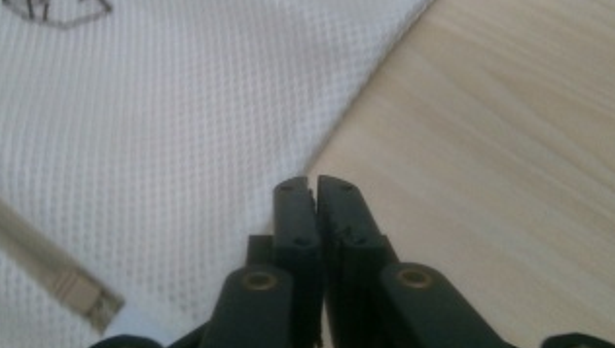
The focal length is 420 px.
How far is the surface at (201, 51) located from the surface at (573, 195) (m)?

roughly 0.157m

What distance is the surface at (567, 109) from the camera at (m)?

roughly 0.174m

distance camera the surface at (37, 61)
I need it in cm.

roughly 18.0cm

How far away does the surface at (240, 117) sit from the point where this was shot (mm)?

roughly 171mm

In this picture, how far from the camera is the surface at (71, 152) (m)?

roughly 0.165m

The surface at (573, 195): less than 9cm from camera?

no

